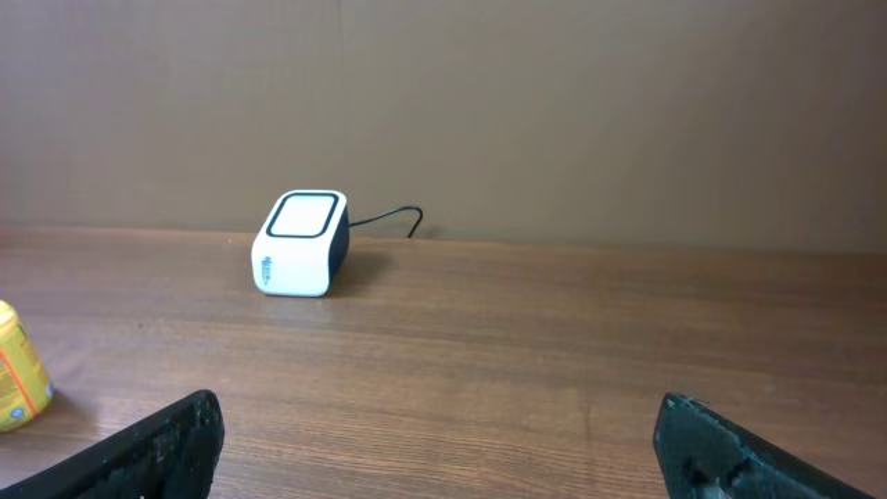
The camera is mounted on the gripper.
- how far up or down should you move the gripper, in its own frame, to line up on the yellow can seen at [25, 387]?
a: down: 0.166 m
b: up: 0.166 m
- a
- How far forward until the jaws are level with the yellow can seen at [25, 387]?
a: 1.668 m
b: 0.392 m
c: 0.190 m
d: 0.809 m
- c
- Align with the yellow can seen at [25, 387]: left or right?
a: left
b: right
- a
